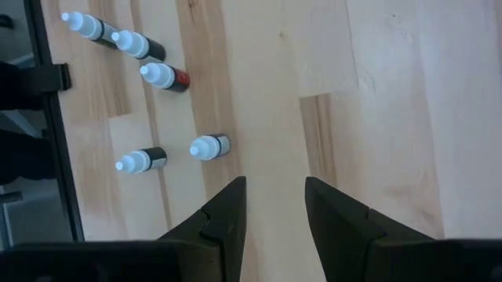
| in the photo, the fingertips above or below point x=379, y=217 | above |
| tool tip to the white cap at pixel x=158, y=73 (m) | 0.124 |
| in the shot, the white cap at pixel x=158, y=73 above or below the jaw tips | above |
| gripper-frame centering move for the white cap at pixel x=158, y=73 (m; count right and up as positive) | (-0.077, 0.038) |
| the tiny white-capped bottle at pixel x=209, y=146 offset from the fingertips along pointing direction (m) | 0.069 |
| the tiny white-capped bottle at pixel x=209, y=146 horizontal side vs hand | left |
